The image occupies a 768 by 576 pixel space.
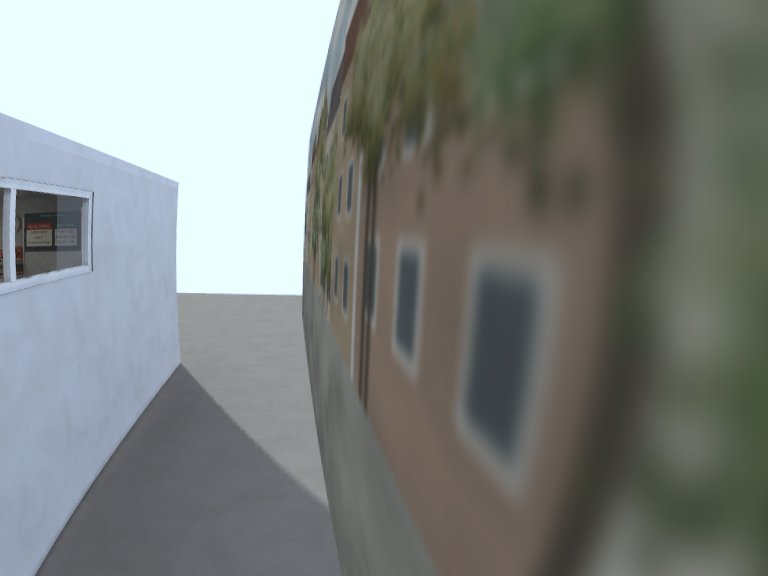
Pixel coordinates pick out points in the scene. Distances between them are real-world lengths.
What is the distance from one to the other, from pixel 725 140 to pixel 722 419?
16.5 cm

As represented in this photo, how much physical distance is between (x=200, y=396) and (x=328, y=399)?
2933 mm

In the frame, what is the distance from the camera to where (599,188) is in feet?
0.92

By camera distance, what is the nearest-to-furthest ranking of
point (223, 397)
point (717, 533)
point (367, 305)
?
point (717, 533) → point (367, 305) → point (223, 397)

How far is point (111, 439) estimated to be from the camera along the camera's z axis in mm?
2984

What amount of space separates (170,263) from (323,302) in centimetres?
349.3

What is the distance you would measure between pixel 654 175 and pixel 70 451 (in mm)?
3561

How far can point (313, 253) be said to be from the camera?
4559mm

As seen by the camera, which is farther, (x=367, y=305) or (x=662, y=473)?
(x=367, y=305)

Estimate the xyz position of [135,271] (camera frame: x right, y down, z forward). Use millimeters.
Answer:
(-2797, -186, 3843)

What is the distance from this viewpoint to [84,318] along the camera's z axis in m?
2.67

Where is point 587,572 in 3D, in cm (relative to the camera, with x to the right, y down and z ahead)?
(17.6, 24.6, 24.8)

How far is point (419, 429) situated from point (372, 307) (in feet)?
1.65

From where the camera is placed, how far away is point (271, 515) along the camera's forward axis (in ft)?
8.52

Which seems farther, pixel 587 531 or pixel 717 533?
pixel 587 531

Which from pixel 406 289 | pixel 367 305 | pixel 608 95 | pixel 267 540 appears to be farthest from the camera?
pixel 267 540

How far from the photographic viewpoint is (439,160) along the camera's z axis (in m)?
0.64

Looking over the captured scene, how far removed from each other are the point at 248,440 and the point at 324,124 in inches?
129.15

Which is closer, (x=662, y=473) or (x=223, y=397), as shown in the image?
(x=662, y=473)

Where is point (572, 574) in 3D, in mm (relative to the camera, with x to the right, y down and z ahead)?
(172, 261, 265)

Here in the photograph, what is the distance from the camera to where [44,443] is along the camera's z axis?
1.88 meters

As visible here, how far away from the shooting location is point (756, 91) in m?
0.13

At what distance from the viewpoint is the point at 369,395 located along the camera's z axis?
1.18 m
